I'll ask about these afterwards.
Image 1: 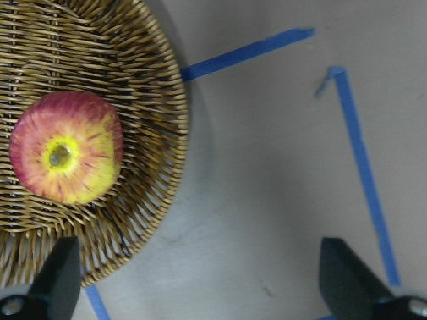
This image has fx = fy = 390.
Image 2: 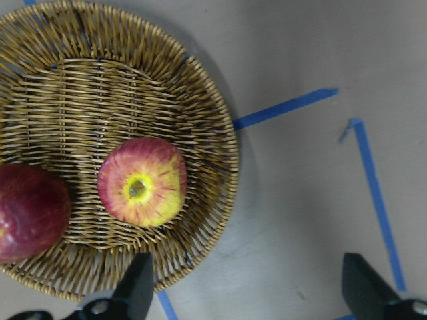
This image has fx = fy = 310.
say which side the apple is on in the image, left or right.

left

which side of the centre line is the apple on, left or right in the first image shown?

left

